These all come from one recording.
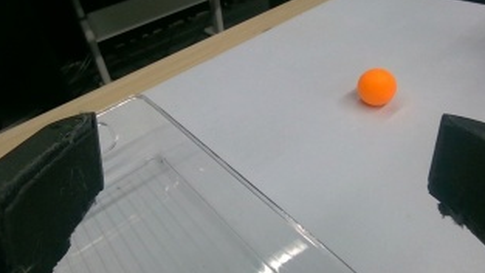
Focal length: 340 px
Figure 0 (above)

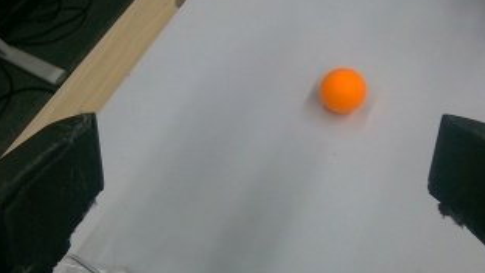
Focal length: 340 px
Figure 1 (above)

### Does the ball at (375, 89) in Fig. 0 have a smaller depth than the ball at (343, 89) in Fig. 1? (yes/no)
No

